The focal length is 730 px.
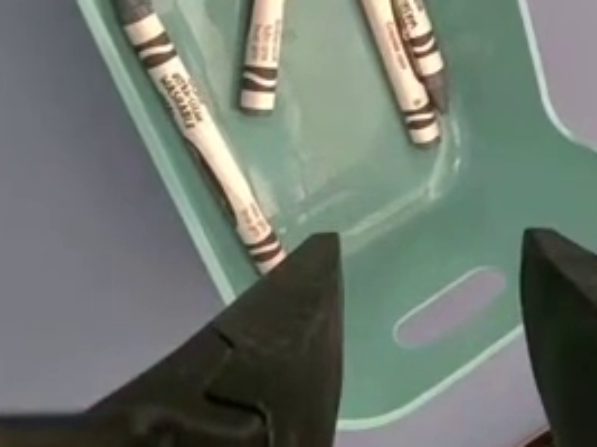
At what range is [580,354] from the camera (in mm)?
85

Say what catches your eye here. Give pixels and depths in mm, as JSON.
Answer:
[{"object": "teal tray", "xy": [544, 177], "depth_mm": 202}]

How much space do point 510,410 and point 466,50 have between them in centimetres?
14.0

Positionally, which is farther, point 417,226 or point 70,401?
point 417,226

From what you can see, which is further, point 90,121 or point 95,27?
point 90,121

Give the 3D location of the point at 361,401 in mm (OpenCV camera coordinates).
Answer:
(15, 40, 173)

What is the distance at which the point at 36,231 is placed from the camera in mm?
186

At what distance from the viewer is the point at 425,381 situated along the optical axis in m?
0.18

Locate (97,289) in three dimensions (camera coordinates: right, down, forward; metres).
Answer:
(-0.051, 0.016, 0.196)

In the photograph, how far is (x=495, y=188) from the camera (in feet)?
0.71

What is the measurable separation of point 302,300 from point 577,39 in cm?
19.5

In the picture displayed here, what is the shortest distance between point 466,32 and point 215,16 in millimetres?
70

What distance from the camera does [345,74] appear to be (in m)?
0.21

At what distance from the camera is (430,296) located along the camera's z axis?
20.0cm

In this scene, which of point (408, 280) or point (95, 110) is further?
point (408, 280)

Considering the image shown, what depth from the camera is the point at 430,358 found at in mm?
182

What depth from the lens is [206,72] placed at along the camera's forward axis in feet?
0.62

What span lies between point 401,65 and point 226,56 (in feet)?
0.17
